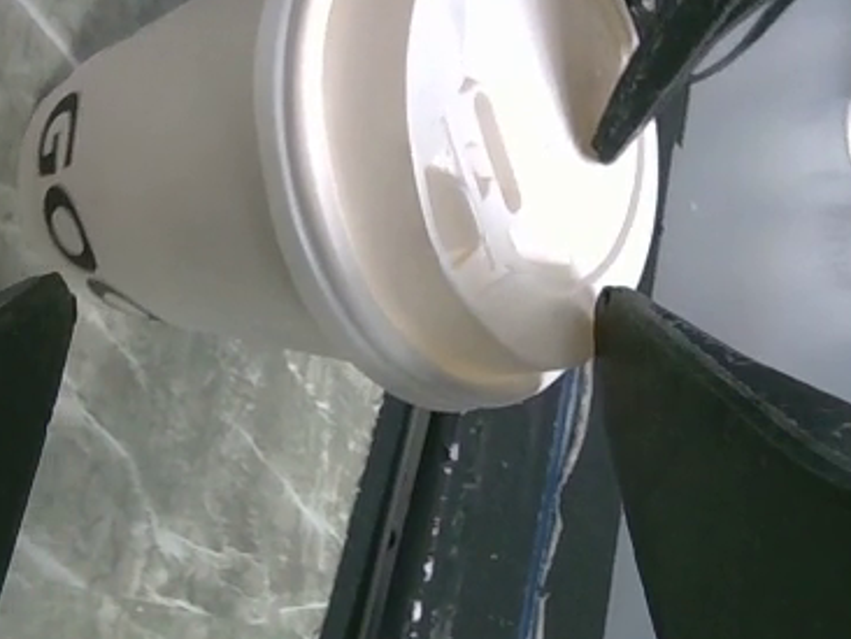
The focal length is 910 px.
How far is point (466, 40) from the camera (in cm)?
13.2
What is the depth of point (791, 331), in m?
0.546
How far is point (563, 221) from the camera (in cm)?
14.8
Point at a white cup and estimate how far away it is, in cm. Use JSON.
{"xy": [331, 161], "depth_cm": 12.0}
